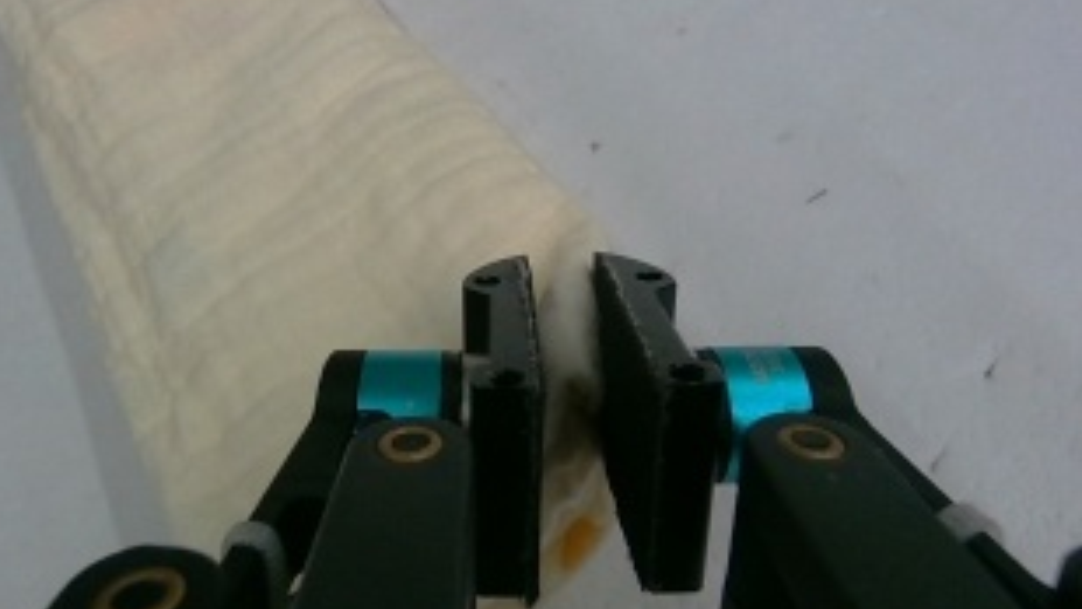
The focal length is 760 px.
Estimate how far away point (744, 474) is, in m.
0.069
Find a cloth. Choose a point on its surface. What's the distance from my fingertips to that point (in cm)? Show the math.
Where the fingertips would meet: at (542, 337), depth: about 11.2 cm
Cloth: at (288, 180), depth: about 14.7 cm
Forward = object depth - fingertip depth = 14.7 - 11.2 = 3.5 cm
Right of the fingertips: about -4.6 cm
Down from the fingertips: about -2.8 cm
Total distance = sqrt(forward^2 + right^2 + down^2) = sqrt(3.5^2 + (-4.6)^2 + (-2.8)^2) = 6.4 cm
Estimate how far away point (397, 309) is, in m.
0.129
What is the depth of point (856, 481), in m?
0.062
